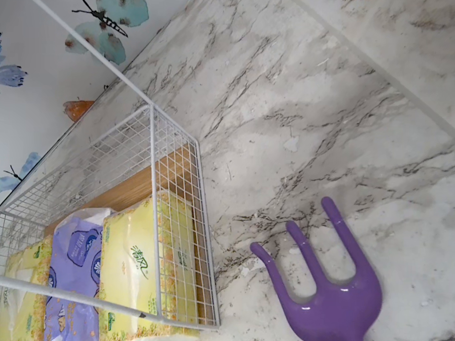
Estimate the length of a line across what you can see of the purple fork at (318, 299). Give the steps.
True size: about 6.9 cm
Edge pixels: (287, 318), (372, 268)
Size in pixels = sqrt((372 - 287)^2 + (318 - 268)^2) = 99 px
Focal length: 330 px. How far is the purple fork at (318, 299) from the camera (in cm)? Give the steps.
Depth = focal length * true size / size in pixels = 330 * 6.9 / 99 = 23.0 cm
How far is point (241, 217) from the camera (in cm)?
32.0
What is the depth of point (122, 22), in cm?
52.6
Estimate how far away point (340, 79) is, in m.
0.301
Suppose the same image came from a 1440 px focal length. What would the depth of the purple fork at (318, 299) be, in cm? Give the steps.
Depth = focal length * true size / size in pixels = 1440 * 6.9 / 99 = 100.4 cm
